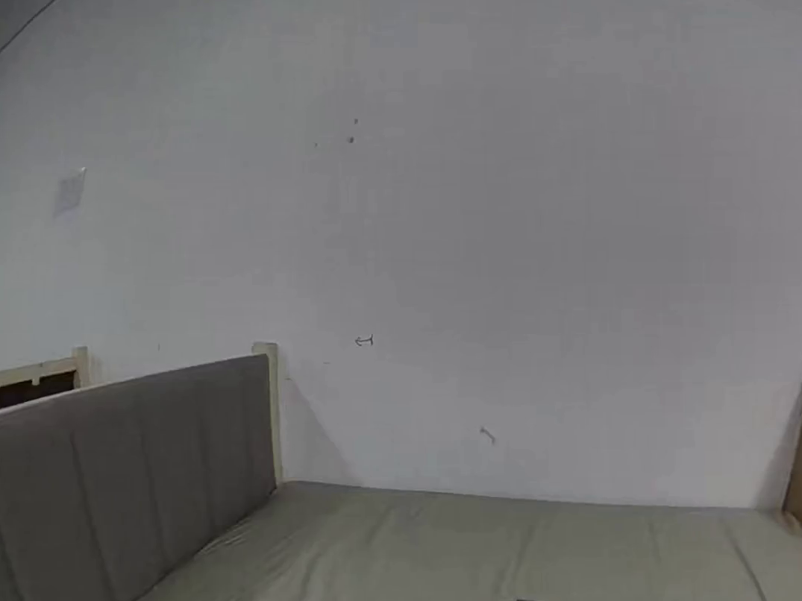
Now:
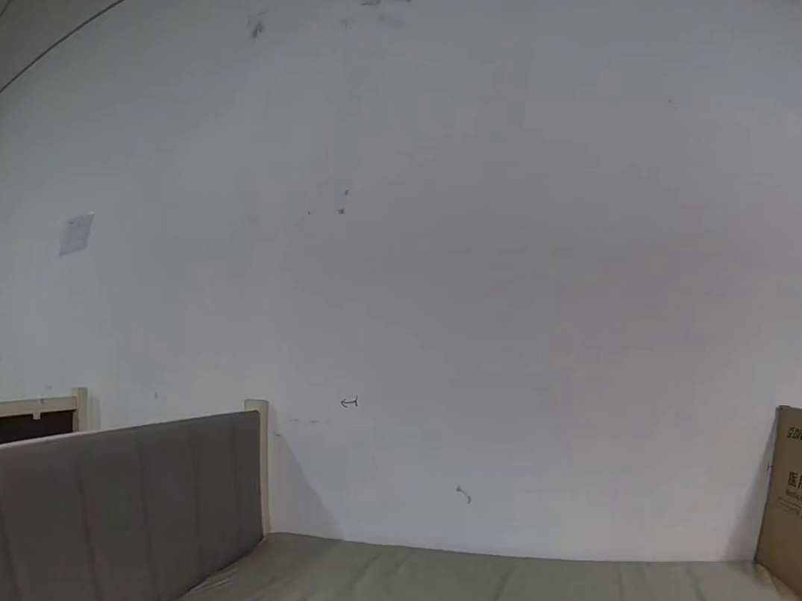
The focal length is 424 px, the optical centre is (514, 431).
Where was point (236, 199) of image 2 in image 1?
[235, 136]
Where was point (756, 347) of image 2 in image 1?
[792, 288]
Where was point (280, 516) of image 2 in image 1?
[293, 464]
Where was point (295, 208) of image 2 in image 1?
[299, 140]
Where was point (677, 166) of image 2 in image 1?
[710, 96]
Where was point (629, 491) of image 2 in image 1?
[660, 433]
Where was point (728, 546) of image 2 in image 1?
[758, 493]
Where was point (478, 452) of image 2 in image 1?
[503, 391]
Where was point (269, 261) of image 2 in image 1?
[273, 197]
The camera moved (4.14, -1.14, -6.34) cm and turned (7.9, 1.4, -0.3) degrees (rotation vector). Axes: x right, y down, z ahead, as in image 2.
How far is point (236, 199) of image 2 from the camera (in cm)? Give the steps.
In image 1: (235, 136)
Lens distortion: too large to triangulate
Depth ≈ 101.2 cm
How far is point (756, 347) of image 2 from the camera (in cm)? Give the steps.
In image 1: (792, 288)
Lens distortion: too large to triangulate
Depth ≈ 112.6 cm
